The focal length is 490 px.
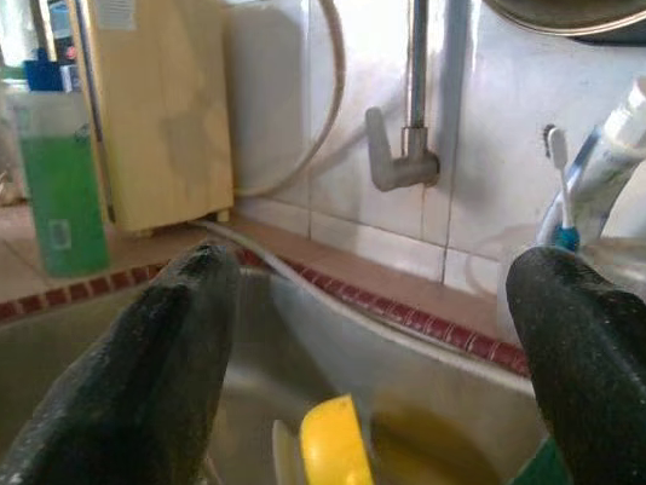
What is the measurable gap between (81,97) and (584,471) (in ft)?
1.617

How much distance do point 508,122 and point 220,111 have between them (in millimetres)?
348

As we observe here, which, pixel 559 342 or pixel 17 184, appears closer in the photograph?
pixel 559 342

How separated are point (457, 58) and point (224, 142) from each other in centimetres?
31.1

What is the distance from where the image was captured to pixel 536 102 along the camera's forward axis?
0.364m

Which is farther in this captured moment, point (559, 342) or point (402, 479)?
point (402, 479)

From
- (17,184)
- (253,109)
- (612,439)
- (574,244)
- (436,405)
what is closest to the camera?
(612,439)

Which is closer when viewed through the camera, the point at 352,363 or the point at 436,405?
the point at 436,405

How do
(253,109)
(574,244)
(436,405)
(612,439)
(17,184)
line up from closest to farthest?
(612,439) < (574,244) < (436,405) < (253,109) < (17,184)

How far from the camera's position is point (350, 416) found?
0.362m

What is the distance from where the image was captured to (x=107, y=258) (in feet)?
1.638

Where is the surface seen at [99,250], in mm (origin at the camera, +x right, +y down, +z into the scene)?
(-218, 8, 486)

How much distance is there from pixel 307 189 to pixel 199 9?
0.761 feet

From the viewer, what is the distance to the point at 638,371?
0.060 m

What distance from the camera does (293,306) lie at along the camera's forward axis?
488 mm

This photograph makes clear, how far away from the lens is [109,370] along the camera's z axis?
6.1 centimetres

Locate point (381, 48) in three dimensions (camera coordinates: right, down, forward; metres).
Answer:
(0.055, -0.182, 0.457)

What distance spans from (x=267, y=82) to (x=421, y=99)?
0.783 feet

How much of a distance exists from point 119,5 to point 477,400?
19.09 inches

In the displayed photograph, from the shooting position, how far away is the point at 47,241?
46.7cm

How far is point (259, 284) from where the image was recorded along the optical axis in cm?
51.8

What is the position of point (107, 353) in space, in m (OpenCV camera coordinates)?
(-0.027, 0.014, 0.063)

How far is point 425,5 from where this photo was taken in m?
0.387
